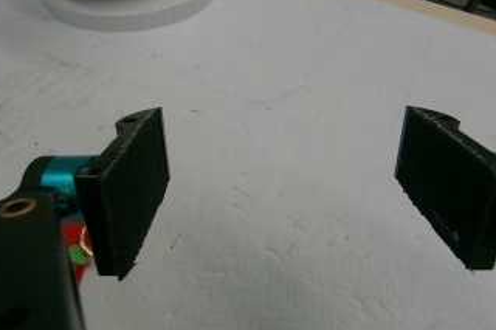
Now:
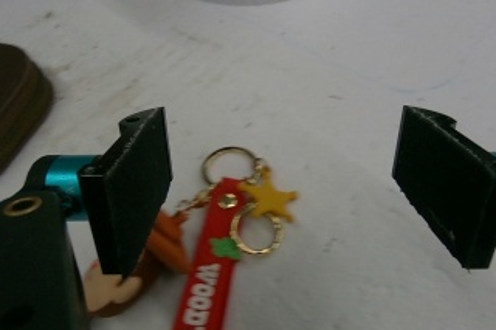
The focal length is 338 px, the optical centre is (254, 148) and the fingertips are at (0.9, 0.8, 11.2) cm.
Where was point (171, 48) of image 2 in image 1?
[41, 74]
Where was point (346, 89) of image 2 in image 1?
[206, 103]
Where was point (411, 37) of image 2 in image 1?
[267, 56]
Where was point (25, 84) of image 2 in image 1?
out of view
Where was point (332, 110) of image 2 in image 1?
[191, 123]
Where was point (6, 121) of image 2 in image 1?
out of view
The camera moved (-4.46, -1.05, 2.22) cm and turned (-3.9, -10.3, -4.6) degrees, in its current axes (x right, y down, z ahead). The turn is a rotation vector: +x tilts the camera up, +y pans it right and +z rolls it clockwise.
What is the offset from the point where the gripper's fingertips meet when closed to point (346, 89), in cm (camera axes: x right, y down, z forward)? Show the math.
Same point in image 1: (206, 103)
Lens distortion: small
With the camera's turn undone = (206, 103) rotated by (3.9, 10.3, 4.6) degrees = (272, 78)
Disparity in x = 272 - 346 = -74 px
Pixels from centre = 272 - 254 = 18 px
Depth = (focal length * move right - pixels from centre * move ahead) / disparity = (338 * (-4.46) - 18 * 2.22) / (-74) = (-1507.48 - 39.96) / (-74) = -1547.44 / (-74) = 20.9 cm
Right of the camera = (x - centre x) * depth / focal length = (346 - 254) * 20.9 / 338 = 5.7 cm
Down from the camera = (y - centre y) * depth / focal length = (89 - 148) * 20.9 / 338 = -3.6 cm
From the fingertips = (right, down, depth) - fingertips = (5.7, -3.6, 20.9) - (0.9, 0.8, 11.2) = (4.8, -4.4, 9.7) cm
Is that point where the fingertips would close? no
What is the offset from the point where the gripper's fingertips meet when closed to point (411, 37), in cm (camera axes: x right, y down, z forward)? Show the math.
Same point in image 1: (267, 56)
Lens distortion: small
With the camera's turn undone = (267, 56) rotated by (3.9, 10.3, 4.6) degrees = (339, 32)
Disparity in x = 339 - 411 = -72 px
Pixels from centre = 339 - 254 = 85 px
Depth = (focal length * move right - pixels from centre * move ahead) / disparity = (338 * (-4.46) - 85 * 2.22) / (-72) = (-1507.48 - 188.7) / (-72) = -1696.18 / (-72) = 23.6 cm
Right of the camera = (x - centre x) * depth / focal length = (411 - 254) * 23.6 / 338 = 11.0 cm
Down from the camera = (y - centre y) * depth / focal length = (37 - 148) * 23.6 / 338 = -7.8 cm
From the fingertips = (right, down, depth) - fingertips = (11.0, -7.8, 23.6) - (0.9, 0.8, 11.2) = (10.1, -8.6, 12.4) cm
Is that point where the fingertips would close? no
